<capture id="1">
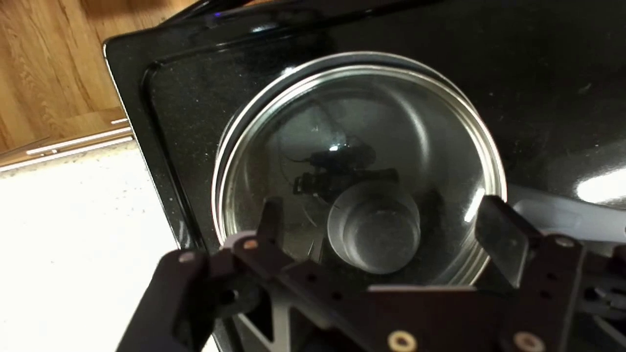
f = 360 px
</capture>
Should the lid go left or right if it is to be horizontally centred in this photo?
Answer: Left.
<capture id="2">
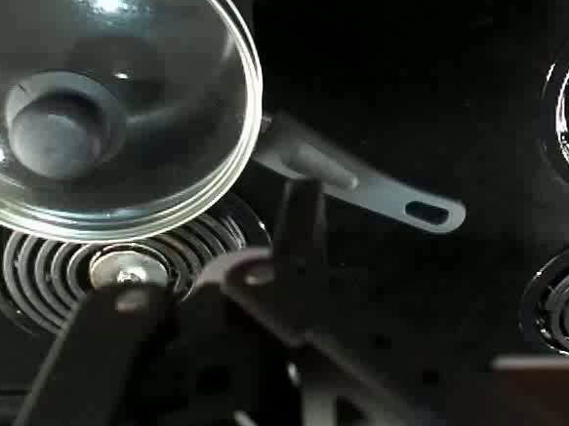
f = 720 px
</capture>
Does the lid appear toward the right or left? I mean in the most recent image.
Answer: Left.
